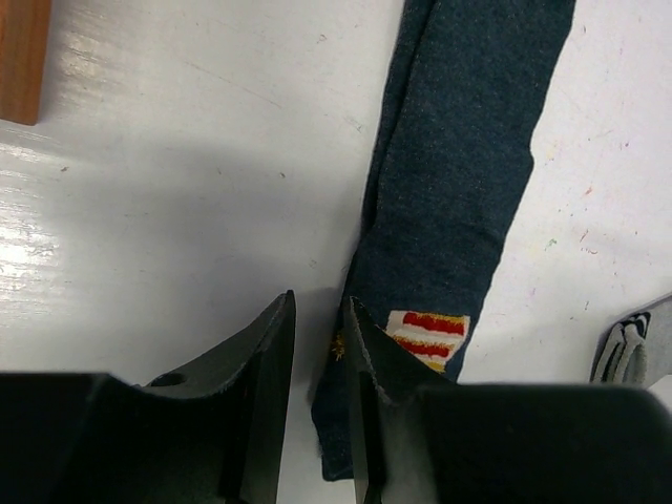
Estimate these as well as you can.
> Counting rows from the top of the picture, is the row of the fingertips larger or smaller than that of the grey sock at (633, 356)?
smaller
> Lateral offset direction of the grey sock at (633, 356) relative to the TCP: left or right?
right
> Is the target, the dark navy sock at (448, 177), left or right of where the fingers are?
right
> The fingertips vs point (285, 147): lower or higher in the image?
lower
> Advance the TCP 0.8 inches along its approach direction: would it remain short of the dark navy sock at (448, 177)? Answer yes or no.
yes
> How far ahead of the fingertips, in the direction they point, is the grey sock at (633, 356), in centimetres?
approx. 4.1 centimetres
